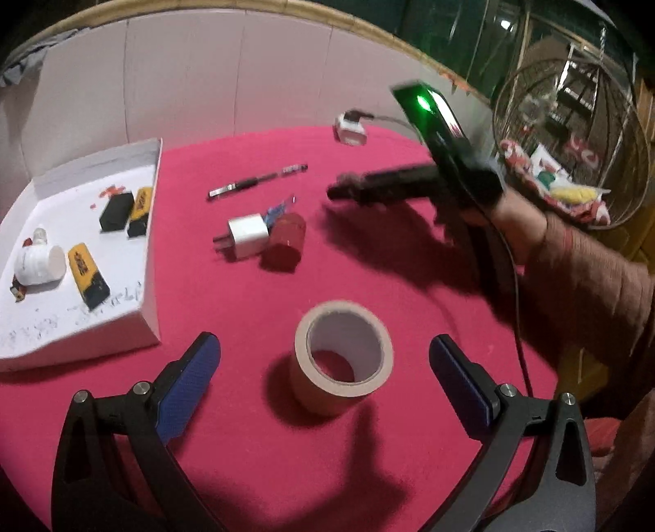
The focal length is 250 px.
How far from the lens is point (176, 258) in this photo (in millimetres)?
189

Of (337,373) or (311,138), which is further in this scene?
(311,138)

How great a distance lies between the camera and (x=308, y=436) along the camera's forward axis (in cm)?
12.1

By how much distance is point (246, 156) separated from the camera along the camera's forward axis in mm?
342

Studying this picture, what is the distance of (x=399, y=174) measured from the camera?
0.197m

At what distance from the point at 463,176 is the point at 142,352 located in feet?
0.860

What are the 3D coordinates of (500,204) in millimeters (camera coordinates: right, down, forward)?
(141, -51, 161)

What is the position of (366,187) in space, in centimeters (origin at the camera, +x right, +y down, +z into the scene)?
(3.7, -6.9, 20.8)

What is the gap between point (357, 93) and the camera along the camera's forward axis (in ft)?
1.686

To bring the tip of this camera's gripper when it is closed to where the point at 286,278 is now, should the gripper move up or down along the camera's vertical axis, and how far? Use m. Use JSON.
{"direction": "up", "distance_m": 0.027}

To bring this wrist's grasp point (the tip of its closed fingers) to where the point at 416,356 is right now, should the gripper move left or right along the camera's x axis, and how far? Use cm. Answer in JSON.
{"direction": "right", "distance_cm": 6.8}

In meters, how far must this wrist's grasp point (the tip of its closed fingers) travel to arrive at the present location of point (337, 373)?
0.040

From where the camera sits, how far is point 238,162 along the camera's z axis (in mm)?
323

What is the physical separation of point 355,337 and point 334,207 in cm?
18.0

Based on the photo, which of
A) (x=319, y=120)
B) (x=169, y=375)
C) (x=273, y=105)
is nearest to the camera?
(x=169, y=375)

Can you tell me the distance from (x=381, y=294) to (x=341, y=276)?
3.7cm

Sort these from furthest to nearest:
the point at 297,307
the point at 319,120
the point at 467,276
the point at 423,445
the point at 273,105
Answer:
the point at 319,120 → the point at 273,105 → the point at 467,276 → the point at 297,307 → the point at 423,445

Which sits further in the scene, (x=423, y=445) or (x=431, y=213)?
(x=431, y=213)

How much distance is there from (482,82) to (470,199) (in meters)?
2.203

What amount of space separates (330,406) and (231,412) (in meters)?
0.060

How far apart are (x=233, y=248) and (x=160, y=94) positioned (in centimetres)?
31.0

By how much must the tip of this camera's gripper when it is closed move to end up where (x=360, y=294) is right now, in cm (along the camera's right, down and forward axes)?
(3.0, -1.3, 7.0)

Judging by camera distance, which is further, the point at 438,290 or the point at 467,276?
the point at 467,276

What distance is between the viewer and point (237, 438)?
11.2 cm

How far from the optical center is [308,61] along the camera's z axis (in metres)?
0.378

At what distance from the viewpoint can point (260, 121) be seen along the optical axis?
1.367 ft

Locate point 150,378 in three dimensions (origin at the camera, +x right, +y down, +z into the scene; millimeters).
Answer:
(-109, 70, 119)
